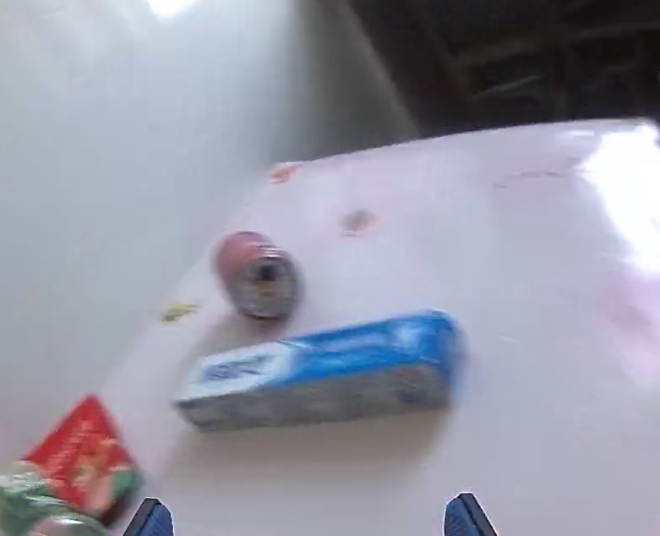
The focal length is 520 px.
When you look at this picture and think about how far things are from the camera, which would you say is nearer, the spot at pixel (658, 481) or the spot at pixel (460, 292)?
[a] the spot at pixel (460, 292)
[b] the spot at pixel (658, 481)
b
Between the spot at pixel (477, 424) and the spot at pixel (170, 433), which is further from where the shot was taken?
[a] the spot at pixel (477, 424)
[b] the spot at pixel (170, 433)
b
Checking: how far is the spot at pixel (477, 424) from the spot at pixel (421, 16)?
[a] 151.9 cm
[b] 96.3 cm
a
Work out how far the spot at pixel (601, 325) is from the camera's viewpoint.
[a] 14.4 cm
[b] 77.5 cm
[c] 25.3 cm
[d] 44.3 cm
c
How far apart, point to point, are the spot at pixel (601, 325) and the spot at pixel (393, 132)?
[a] 64.3 cm
[b] 199.5 cm
[c] 113.2 cm
c
